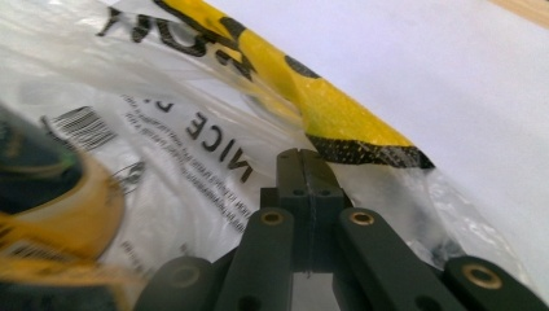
[INFO] 3D dist the spot at pixel x=444, y=66 to the spot at pixel x=329, y=240: 16 centimeters
[INFO] distance camera to the spot at pixel x=474, y=78: 17 centimeters
[INFO] farther item, the spot at pixel x=444, y=66 vs the spot at pixel x=501, y=183: the spot at pixel x=444, y=66
